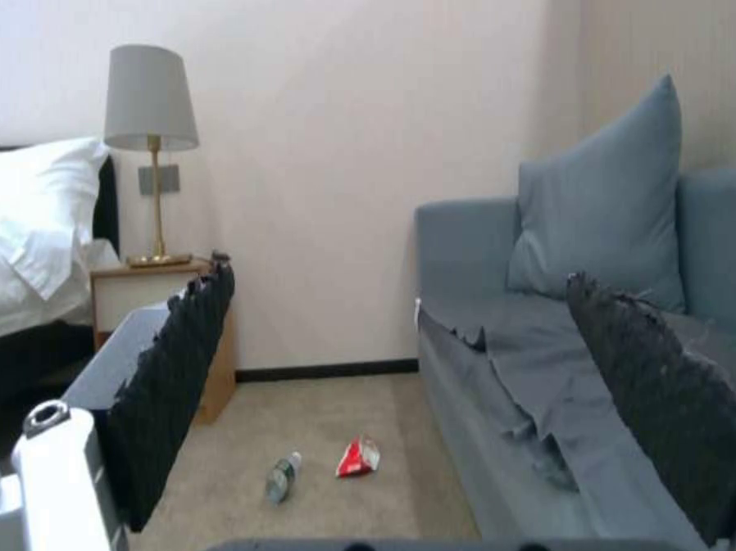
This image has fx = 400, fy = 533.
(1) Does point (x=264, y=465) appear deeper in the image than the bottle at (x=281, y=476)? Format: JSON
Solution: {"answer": true}
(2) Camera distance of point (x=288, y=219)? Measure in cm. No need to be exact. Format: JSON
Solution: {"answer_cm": 181}
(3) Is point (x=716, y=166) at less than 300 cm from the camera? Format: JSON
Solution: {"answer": true}
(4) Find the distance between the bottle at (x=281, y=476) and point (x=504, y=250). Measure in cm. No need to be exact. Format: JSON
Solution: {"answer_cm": 112}
